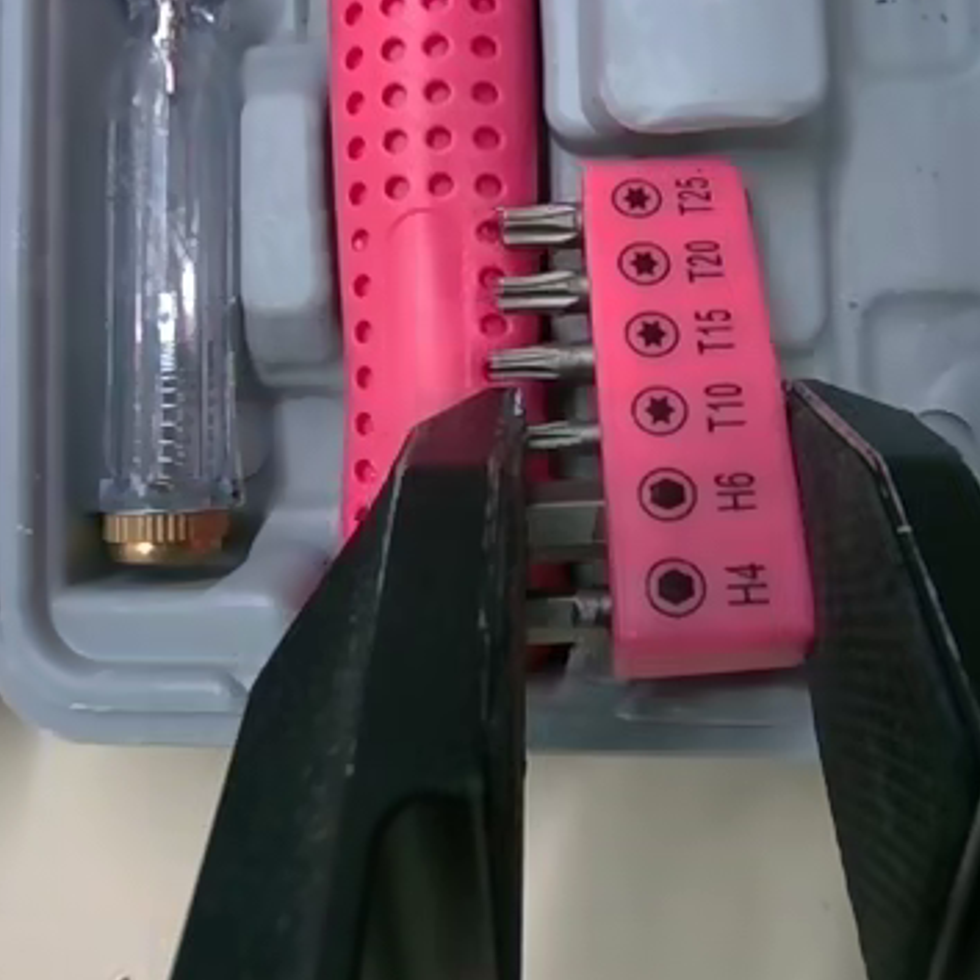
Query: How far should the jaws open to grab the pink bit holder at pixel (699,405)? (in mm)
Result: 17
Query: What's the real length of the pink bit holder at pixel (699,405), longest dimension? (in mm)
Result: 49
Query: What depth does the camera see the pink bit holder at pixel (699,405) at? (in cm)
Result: 9.7
